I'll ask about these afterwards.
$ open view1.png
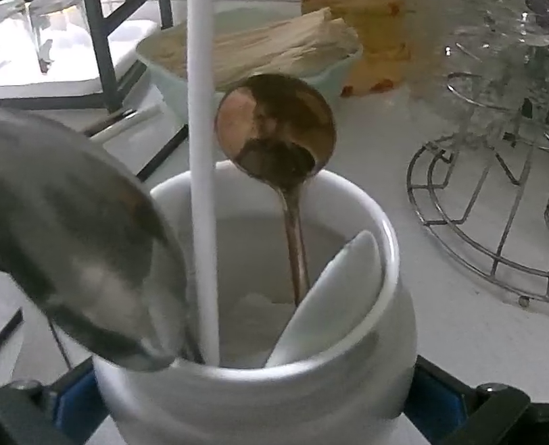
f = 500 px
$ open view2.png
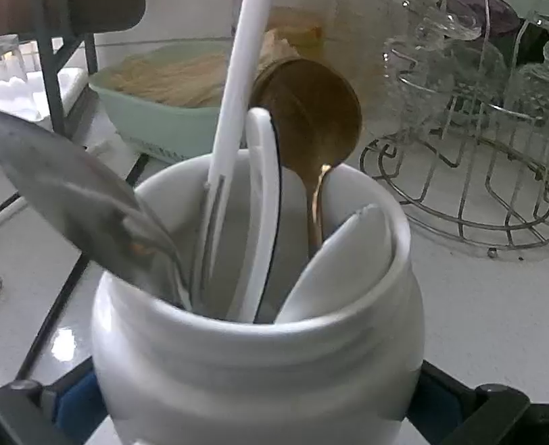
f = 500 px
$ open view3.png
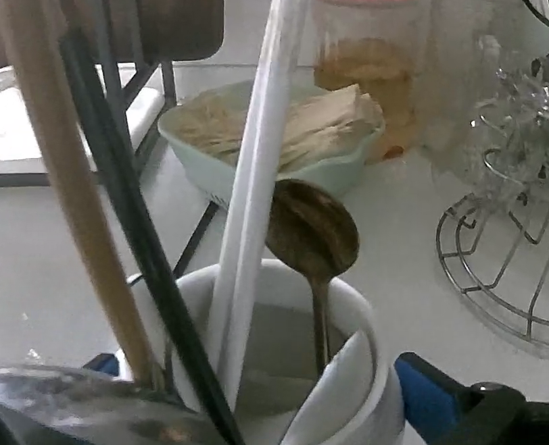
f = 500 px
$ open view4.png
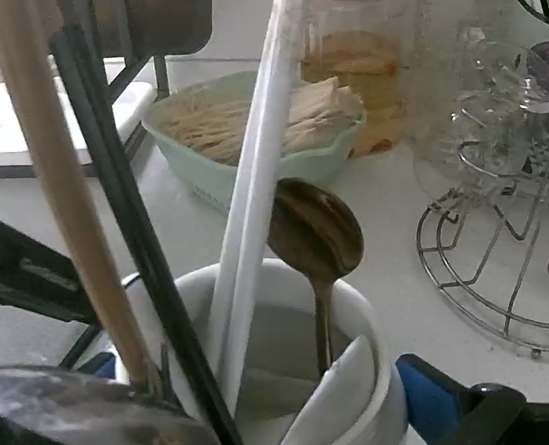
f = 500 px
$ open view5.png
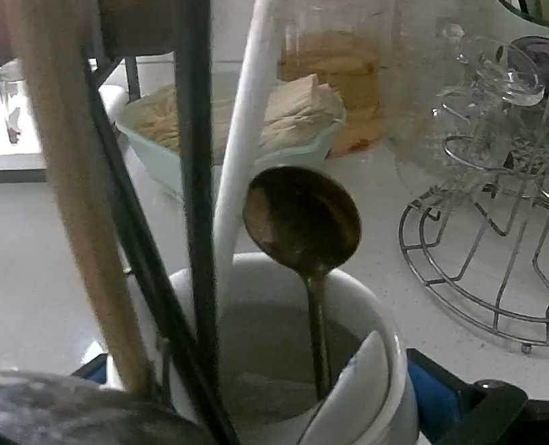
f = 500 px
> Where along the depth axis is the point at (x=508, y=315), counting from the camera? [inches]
10.8 in.
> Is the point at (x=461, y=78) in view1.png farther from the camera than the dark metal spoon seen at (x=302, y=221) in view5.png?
Yes.
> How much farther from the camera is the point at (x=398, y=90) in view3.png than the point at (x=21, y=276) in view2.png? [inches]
5.3 in.
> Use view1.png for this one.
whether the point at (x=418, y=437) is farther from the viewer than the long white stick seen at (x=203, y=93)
Yes.
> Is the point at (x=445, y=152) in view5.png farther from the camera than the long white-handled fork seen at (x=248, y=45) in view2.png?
Yes.
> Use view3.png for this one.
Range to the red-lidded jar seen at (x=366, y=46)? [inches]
15.3 in.
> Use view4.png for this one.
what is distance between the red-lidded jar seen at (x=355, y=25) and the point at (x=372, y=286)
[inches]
8.3 in.
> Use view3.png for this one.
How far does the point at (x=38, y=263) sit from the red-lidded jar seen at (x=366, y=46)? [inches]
12.1 in.
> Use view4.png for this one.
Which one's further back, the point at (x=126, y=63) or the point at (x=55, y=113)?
The point at (x=126, y=63).
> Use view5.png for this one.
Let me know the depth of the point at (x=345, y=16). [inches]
14.7 in.
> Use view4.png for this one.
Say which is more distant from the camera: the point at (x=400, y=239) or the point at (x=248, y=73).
The point at (x=248, y=73).
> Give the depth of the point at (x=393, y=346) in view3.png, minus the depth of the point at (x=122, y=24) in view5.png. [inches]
-4.7 in.
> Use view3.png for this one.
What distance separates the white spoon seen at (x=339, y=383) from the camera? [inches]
4.1 in.
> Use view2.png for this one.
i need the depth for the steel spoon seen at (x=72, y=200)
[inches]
3.0 in.
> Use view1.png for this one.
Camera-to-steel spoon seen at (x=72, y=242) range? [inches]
2.6 in.
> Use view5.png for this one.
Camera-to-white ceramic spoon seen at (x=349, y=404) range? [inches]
3.9 in.
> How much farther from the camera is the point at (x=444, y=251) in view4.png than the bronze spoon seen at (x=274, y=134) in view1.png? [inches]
8.8 in.
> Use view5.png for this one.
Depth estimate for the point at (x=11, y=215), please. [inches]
14.1 in.
